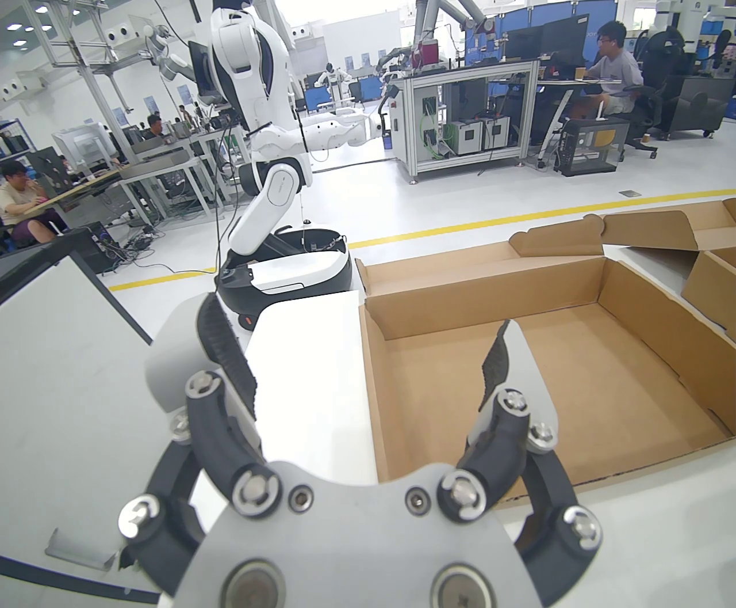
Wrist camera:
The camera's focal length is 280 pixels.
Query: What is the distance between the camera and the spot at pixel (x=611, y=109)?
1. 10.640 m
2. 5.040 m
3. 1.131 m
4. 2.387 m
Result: 4.
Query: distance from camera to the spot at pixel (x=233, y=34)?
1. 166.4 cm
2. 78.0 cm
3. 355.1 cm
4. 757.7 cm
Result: 2.
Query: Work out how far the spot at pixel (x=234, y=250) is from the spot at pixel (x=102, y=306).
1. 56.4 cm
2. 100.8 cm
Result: 2.
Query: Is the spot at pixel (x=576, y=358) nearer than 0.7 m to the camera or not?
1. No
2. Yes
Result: 2.
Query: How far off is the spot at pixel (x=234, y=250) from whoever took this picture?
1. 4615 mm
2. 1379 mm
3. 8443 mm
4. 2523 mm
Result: 2.
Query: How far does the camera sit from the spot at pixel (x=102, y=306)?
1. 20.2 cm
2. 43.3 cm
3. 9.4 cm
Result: 2.
